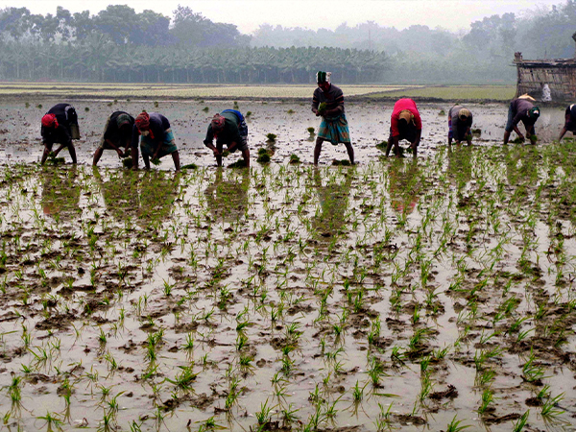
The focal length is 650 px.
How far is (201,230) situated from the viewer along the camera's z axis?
22.7 ft

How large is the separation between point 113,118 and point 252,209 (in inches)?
162

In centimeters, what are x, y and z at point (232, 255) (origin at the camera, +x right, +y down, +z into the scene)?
(-51, 37, 596)

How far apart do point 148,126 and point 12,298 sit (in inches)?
235

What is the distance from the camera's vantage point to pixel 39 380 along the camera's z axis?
3.55 metres

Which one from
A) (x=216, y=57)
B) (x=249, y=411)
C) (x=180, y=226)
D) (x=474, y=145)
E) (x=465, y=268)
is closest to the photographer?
(x=249, y=411)

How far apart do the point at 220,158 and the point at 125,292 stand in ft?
22.1

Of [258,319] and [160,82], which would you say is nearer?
[258,319]

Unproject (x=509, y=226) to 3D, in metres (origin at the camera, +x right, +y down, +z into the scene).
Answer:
(2.37, 0.11, 7.04)

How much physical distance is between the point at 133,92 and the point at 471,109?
2596 centimetres

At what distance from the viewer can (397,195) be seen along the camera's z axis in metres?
8.89

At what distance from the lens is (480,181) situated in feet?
31.7

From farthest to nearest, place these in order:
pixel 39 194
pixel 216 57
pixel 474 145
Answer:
pixel 216 57 > pixel 474 145 > pixel 39 194

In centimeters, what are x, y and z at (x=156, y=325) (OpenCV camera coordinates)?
(-88, 74, 435)

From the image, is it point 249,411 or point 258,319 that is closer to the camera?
point 249,411

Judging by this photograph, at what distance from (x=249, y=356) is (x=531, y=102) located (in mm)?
12130

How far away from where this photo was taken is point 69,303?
4682mm

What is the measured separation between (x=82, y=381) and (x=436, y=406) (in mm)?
1912

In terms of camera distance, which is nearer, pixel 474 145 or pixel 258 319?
pixel 258 319

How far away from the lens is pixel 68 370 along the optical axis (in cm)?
368

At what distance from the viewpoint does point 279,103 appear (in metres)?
35.8

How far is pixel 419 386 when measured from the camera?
141 inches

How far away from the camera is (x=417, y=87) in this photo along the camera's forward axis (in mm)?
59593
